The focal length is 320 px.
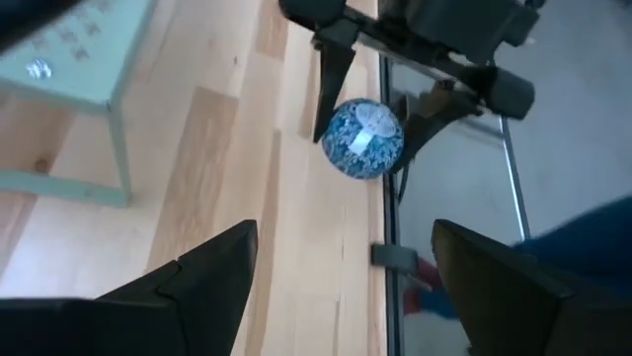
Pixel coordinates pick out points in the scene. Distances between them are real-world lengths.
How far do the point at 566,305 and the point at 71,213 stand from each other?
328 mm

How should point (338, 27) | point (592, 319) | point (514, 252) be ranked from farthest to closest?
point (338, 27)
point (514, 252)
point (592, 319)

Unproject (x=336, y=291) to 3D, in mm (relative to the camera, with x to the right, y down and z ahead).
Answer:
(20, 119, 345)

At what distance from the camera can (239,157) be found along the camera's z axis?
0.357 metres

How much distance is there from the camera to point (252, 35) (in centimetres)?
44.0

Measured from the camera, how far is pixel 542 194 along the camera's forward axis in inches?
68.58

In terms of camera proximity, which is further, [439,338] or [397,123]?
[439,338]

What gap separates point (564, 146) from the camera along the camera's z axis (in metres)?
2.047

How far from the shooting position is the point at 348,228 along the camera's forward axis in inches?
15.09

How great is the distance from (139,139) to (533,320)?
34.3cm

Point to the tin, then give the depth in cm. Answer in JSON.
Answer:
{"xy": [362, 139], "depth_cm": 23.5}

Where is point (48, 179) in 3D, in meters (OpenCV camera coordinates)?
(-0.229, -0.001, 0.268)

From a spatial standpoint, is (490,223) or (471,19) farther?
(490,223)

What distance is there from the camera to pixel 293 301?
320mm

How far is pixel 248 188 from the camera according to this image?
1.140ft

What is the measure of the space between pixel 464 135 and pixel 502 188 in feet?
1.134

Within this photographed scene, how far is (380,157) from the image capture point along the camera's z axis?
239 mm

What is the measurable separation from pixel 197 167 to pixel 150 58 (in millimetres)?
142
